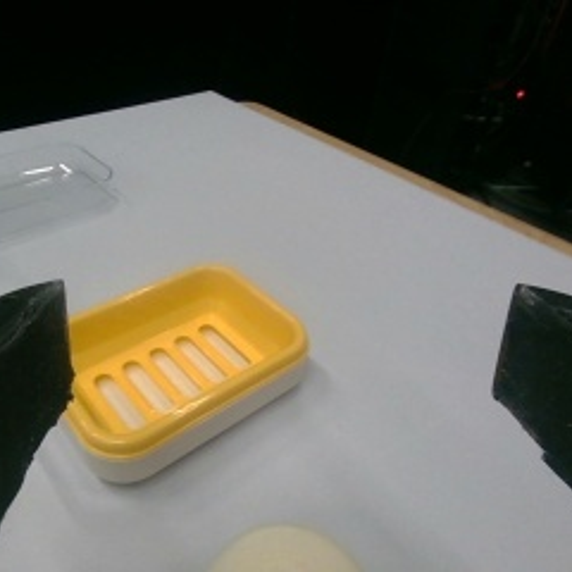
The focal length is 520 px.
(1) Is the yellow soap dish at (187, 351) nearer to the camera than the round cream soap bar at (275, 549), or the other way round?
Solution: The round cream soap bar, I think.
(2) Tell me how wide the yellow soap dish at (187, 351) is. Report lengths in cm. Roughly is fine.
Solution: Roughly 13cm.
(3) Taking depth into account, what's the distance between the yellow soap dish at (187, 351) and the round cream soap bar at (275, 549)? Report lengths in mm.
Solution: Roughly 135mm in a straight line.
